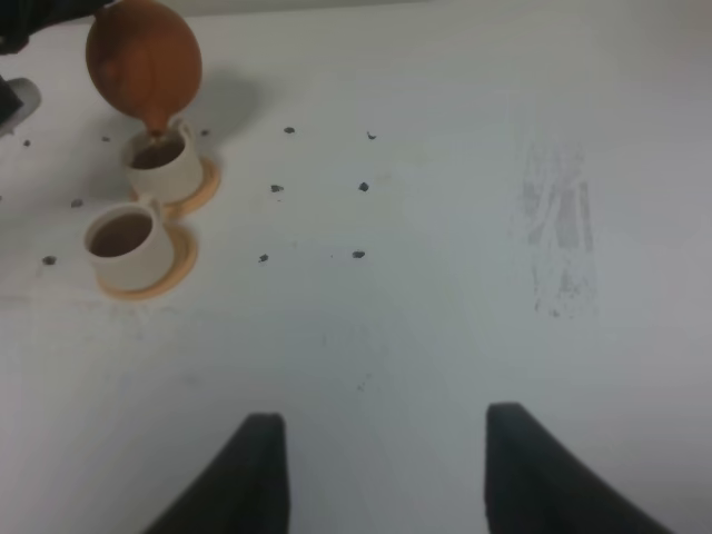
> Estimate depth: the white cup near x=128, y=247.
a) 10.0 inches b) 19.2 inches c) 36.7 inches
b
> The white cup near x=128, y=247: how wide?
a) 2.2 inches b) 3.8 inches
a
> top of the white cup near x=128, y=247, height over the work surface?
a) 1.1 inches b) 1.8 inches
b
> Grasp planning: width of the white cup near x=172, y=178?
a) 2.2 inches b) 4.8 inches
a
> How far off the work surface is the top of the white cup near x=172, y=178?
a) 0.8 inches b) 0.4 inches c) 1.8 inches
c
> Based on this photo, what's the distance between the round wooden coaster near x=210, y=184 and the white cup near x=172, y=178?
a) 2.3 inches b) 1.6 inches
b
